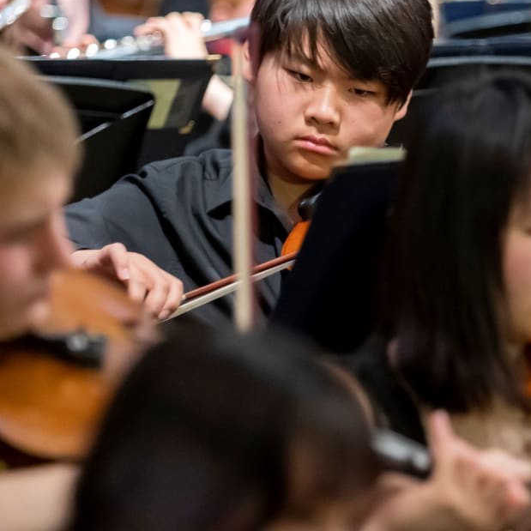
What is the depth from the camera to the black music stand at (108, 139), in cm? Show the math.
Edges: (77, 78), (77, 201)
Real size across the line of sight ≈ 10.2 cm
Size in the image = 201 − 78 = 123 px
Focal length ≈ 5980 px
Distance = focal length × real size ÷ size in the image = 5980 × 10.2 ÷ 123 = 495.9 cm
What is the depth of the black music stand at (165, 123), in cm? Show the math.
Edges: (30, 62), (216, 62)
Real size across the line of sight ≈ 15.9 cm
Size in the image = 216 − 30 = 186 px
Distance = focal length × real size ÷ size in the image = 5980 × 15.9 ÷ 186 = 511.2 cm
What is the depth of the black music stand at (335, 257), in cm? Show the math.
Edges: (395, 159), (331, 353)
Real size across the line of sight ≈ 15.3 cm
Size in the image = √((395 − 331)² + (353 − 159)²) = 204 px
Distance = focal length × real size ÷ size in the image = 5980 × 15.3 ÷ 204 = 448.5 cm
